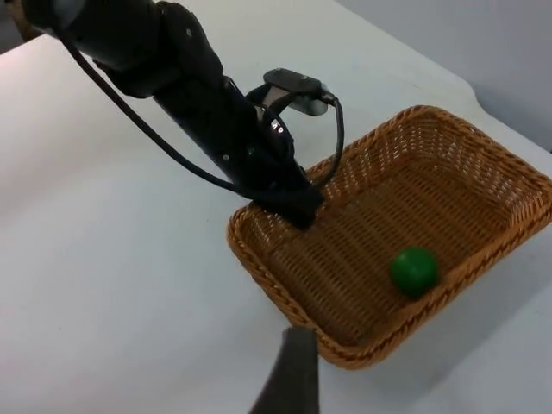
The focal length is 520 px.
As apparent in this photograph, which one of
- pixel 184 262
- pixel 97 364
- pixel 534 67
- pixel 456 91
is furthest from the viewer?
pixel 456 91

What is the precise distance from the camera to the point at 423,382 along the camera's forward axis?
0.487m

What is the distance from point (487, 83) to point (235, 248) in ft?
1.411

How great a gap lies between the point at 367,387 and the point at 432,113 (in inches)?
12.38

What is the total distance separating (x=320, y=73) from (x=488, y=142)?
262 mm

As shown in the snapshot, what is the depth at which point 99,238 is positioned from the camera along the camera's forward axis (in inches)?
22.76

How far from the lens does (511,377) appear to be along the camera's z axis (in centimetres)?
49.0

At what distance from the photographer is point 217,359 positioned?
0.500 m

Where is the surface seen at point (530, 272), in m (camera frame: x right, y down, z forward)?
(0.266, 0.052, 0.553)

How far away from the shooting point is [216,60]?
0.410 meters

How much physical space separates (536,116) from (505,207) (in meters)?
0.176

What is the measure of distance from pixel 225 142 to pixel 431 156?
29.1 cm

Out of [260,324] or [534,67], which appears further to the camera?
[534,67]

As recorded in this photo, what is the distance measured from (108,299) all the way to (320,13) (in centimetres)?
54.3

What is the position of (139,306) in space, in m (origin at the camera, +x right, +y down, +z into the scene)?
(-0.137, 0.085, 0.531)

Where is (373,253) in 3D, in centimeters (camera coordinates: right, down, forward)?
(10.3, 3.3, 55.2)

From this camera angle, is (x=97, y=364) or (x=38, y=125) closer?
(x=97, y=364)

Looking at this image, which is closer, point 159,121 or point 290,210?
point 290,210

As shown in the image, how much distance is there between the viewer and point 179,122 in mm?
423

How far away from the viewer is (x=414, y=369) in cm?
49.3

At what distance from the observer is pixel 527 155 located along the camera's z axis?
2.117 ft

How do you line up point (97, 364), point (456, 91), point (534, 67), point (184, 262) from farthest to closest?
1. point (456, 91)
2. point (534, 67)
3. point (184, 262)
4. point (97, 364)

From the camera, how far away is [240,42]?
2.534 feet
